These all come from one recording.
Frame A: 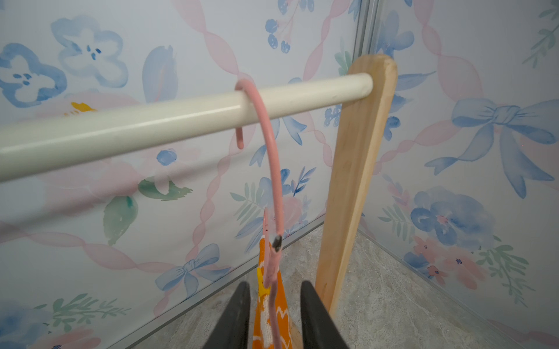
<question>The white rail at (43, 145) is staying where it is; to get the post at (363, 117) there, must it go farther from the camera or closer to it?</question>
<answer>Closer.</answer>
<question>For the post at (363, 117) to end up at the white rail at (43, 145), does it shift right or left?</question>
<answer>Left.</answer>
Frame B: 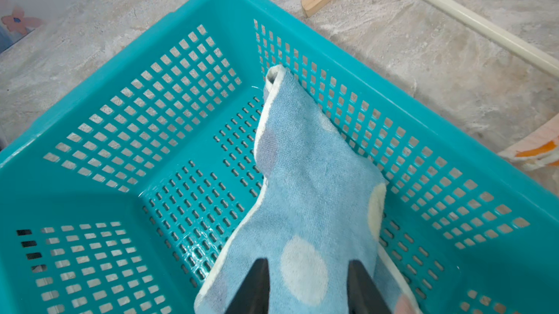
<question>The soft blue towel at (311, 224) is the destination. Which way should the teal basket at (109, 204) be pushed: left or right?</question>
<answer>Right.</answer>
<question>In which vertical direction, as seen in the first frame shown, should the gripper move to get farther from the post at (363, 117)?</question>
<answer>Down.</answer>
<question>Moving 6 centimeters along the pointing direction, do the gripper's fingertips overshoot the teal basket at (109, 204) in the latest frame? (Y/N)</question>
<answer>N.</answer>
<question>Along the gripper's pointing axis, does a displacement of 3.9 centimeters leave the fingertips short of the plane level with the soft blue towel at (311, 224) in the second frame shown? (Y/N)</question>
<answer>Y.</answer>
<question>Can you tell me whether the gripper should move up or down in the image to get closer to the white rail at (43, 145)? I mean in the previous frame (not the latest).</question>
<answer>Up.</answer>
